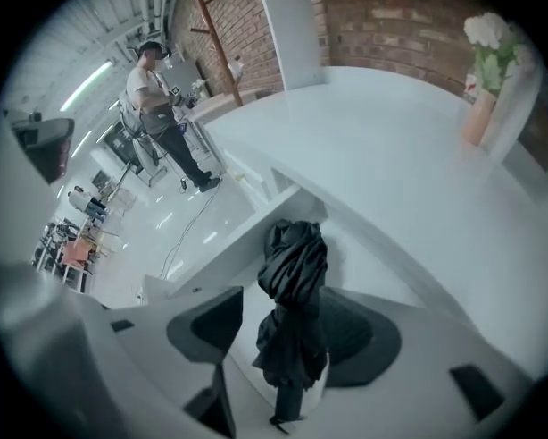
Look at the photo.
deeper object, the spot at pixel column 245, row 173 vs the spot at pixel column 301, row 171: The spot at pixel column 245, row 173
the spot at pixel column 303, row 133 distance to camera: 0.181 meters
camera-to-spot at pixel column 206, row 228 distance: 1.205 meters
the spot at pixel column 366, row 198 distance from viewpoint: 0.101 meters
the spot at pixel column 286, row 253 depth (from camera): 0.144 meters
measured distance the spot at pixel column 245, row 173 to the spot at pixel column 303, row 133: 0.186 meters
